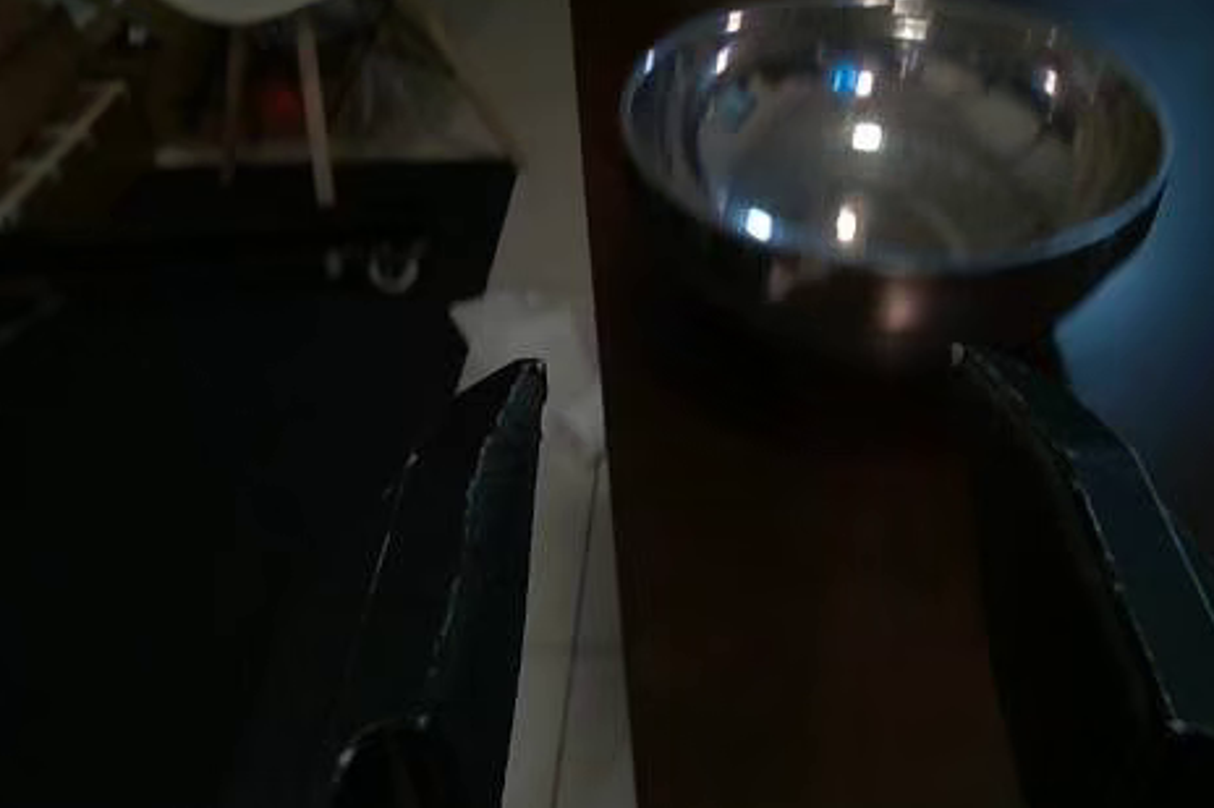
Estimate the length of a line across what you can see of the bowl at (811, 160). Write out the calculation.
Actual size: about 15.4 cm
Edge pixels: (624, 129), (1153, 218)
Apparent size = sqrt((1153 - 624)^2 + (218 - 129)^2) = 536 px
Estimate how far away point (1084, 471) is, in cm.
8.0
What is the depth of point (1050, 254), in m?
0.267
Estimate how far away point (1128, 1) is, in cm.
52.3
